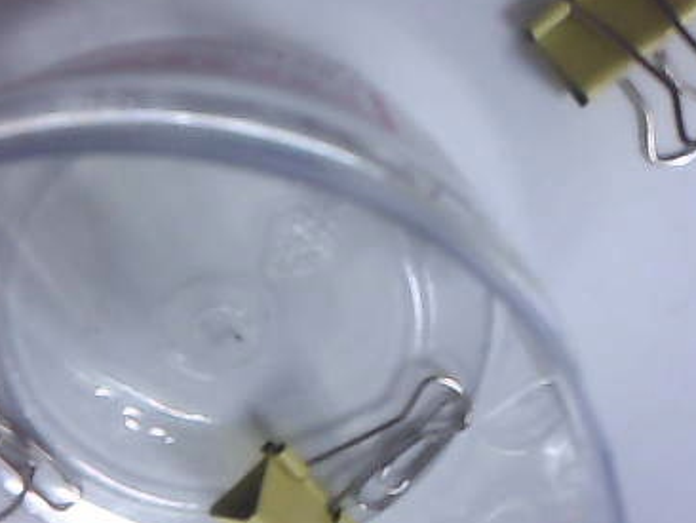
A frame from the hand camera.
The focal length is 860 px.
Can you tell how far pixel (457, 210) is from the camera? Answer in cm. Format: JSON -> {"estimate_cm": 13.2}
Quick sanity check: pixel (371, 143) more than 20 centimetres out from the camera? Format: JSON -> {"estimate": false}
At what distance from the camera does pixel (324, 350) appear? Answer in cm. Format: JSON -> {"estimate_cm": 14.2}
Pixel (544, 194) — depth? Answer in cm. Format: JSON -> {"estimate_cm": 13.9}
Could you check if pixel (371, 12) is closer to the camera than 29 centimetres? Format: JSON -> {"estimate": true}
